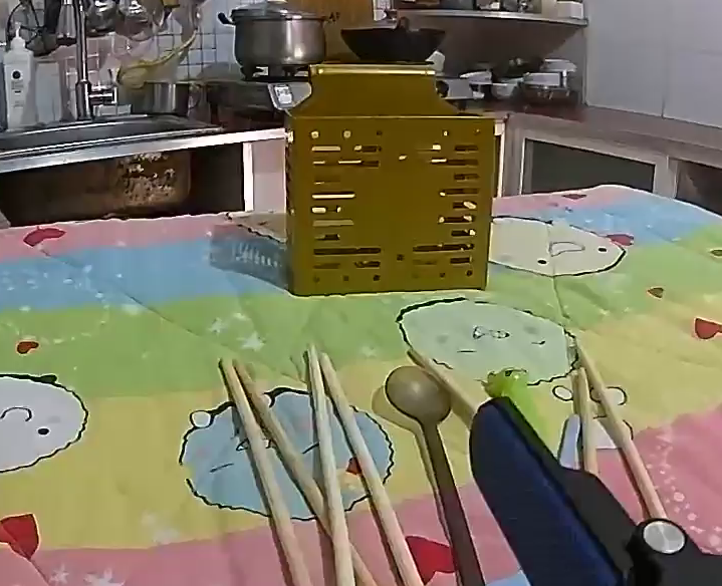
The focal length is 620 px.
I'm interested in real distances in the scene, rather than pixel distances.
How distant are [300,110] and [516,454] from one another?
419 mm

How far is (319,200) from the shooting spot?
1.421 feet

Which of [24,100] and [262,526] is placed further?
[24,100]

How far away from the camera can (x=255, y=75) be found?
1.506 m

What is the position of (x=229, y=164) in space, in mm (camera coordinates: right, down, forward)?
(-285, -283, 1320)

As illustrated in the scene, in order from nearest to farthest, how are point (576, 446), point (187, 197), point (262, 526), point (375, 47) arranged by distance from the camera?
point (262, 526)
point (576, 446)
point (187, 197)
point (375, 47)

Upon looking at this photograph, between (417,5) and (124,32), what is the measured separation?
1.089 metres

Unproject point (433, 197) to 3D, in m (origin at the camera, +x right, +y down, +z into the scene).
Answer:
(0.054, -0.068, 0.448)

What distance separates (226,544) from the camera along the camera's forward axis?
8.64 inches

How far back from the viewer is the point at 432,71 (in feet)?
1.621

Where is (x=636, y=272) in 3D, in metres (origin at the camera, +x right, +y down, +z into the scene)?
(0.232, -0.012, 0.483)

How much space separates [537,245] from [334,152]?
8.91 inches

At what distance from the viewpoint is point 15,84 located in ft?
4.428

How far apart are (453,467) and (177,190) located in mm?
1162

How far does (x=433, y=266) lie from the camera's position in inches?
18.36

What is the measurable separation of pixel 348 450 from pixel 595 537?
0.212 m

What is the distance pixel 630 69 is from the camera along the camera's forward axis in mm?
1997

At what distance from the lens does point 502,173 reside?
73.68 inches

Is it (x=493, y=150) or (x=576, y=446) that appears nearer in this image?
(x=576, y=446)

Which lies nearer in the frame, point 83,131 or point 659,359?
point 659,359

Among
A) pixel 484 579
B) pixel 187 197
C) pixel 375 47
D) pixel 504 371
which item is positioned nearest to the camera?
pixel 484 579

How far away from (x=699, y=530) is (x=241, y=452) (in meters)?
0.210

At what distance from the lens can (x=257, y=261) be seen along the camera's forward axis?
1.630ft
